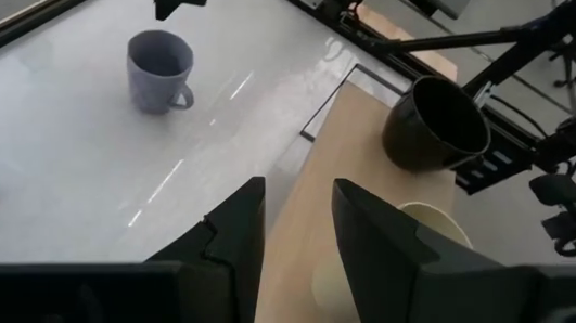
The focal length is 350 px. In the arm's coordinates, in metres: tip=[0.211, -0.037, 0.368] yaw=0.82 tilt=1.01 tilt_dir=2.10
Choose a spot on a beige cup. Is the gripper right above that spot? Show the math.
Beige cup: at (332, 294)
Where the gripper would land: (141, 321)
Error right in the picture ~ 0.147 m
Error up in the picture ~ 0.013 m
Picture right, in the arm's axes = (cos(yaw), sin(yaw)) = (cos(0.82), sin(0.82)) = (0.682, 0.731)
Picture up, in the arm's axes = (-sin(yaw), cos(yaw)) = (-0.731, 0.682)
Move = error right * picture right + error up * picture up = 0.147 * (0.682, 0.731) + 0.013 * (-0.731, 0.682) = (0.091, 0.116) m
Goal = tip + move = (0.211, -0.037) + (0.091, 0.116) = (0.302, 0.079) m
Length of the move = sqrt(0.091**2 + 0.116**2) = 0.147 m
Lined up (within 0.02 m)? 0.147 >= 0.02, so no
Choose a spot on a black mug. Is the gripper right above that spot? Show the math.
Black mug: at (435, 137)
Where the gripper would land: (141, 321)
Error right in the picture ~ 0.251 m
Error up in the picture ~ 0.169 m
Picture right, in the arm's axes = (cos(yaw), sin(yaw)) = (cos(0.82), sin(0.82)) = (0.682, 0.731)
Picture up, in the arm's axes = (-sin(yaw), cos(yaw)) = (-0.731, 0.682)
Move = error right * picture right + error up * picture up = 0.251 * (0.682, 0.731) + 0.169 * (-0.731, 0.682) = (0.048, 0.299) m
Goal = tip + move = (0.211, -0.037) + (0.048, 0.299) = (0.259, 0.262) m
Length of the move = sqrt(0.048**2 + 0.299**2) = 0.303 m
Lined up (within 0.02 m)? 0.303 >= 0.02, so no
